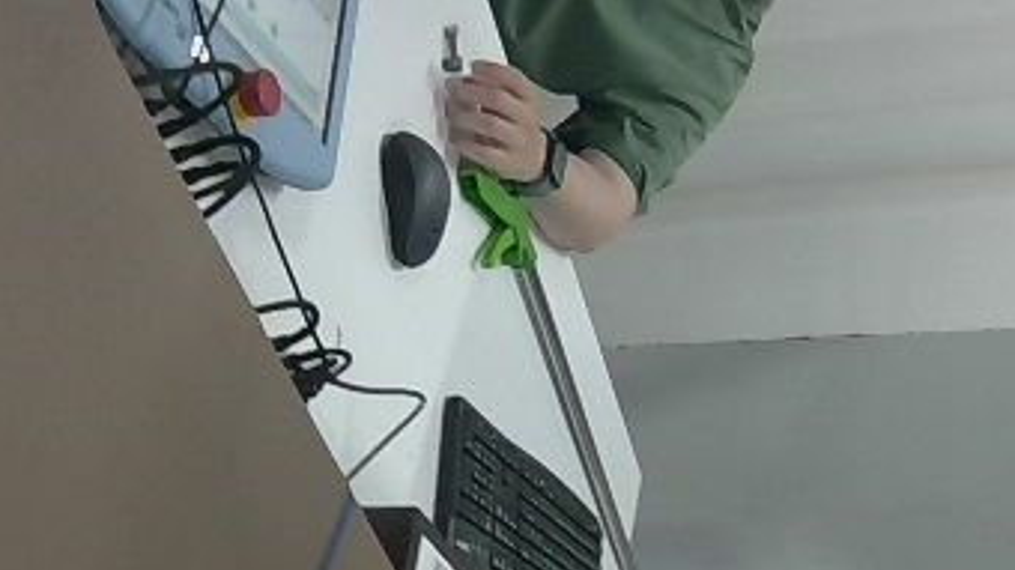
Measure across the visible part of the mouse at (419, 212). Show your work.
True size ≈ 10.2 cm
Edge pixels: (411, 133), (425, 260)
Apparent size = √((425 - 411)² + (260 - 133)²) = 128 px
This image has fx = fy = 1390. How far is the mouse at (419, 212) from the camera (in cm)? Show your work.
Depth = focal length · true size / apparent size = 1390 · 10.2 / 128 = 110.8 cm
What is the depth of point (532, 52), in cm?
159.4
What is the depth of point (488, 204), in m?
1.280
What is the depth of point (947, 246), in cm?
238.7
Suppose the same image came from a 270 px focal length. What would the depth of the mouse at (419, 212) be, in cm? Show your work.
Depth = focal length · true size / apparent size = 270 · 10.2 / 128 = 21.5 cm
